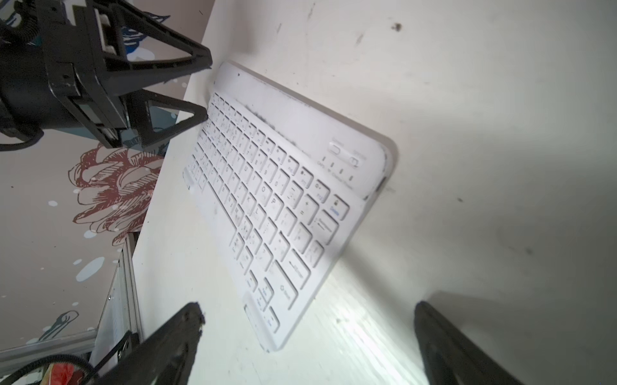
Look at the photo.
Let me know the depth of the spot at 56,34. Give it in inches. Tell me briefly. The spot at 56,34 is at a depth of 5.4 inches.
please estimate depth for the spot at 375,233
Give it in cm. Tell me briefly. The spot at 375,233 has a depth from the camera of 11.7 centimetres.
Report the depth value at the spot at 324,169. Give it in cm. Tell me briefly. The camera is separated from the spot at 324,169 by 14.2 centimetres.
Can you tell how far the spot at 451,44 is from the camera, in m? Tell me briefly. The camera is separated from the spot at 451,44 by 0.104 metres.
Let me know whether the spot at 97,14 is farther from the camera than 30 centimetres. no
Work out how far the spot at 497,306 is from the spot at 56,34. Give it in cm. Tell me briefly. The distance of the spot at 497,306 from the spot at 56,34 is about 27.4 centimetres.
